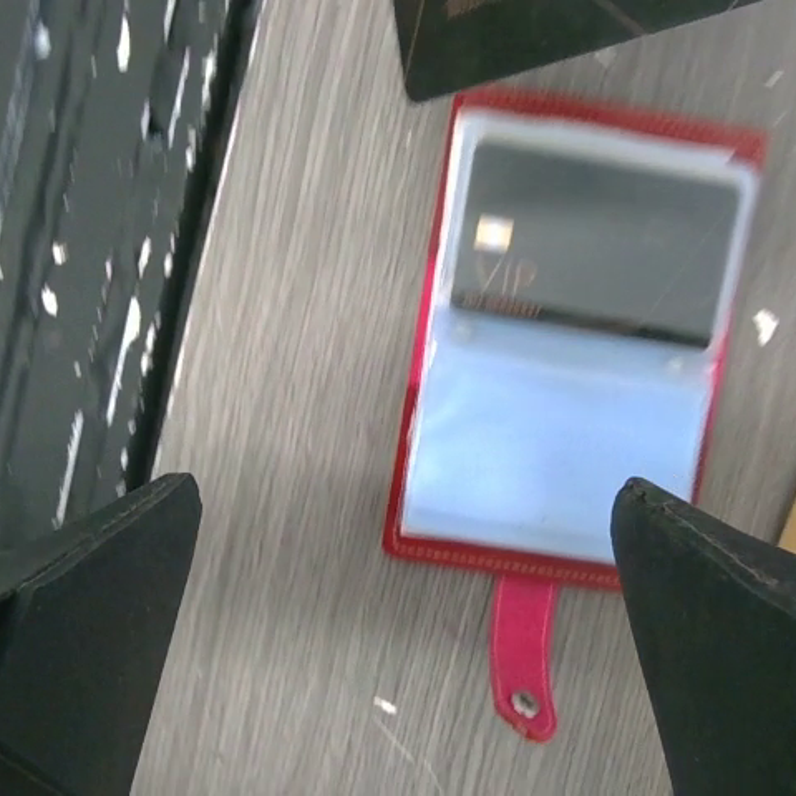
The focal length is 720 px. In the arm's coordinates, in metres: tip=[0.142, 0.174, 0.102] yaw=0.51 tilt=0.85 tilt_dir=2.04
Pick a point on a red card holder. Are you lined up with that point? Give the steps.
Red card holder: pixel (531, 572)
Spot straight below the gripper: (388, 452)
Error right in the picture ≈ 0.049 m
Error up in the picture ≈ -0.040 m
Picture right, in the arm's axes = (cos(yaw), sin(yaw)) = (cos(0.51), sin(0.51)) = (0.873, 0.488)
Picture up, in the arm's axes = (-sin(yaw), cos(yaw)) = (-0.488, 0.873)
Move = error right * picture right + error up * picture up = 0.049 * (0.873, 0.488) + (-0.040) * (-0.488, 0.873) = (0.062, -0.011) m
Goal = tip + move = (0.142, 0.174) + (0.062, -0.011) = (0.204, 0.163) m
Distance to move = sqrt(0.062^2 + (-0.011)^2) = 0.063 m
Lined up (within 0.02 m)? 0.063 >= 0.02, so no
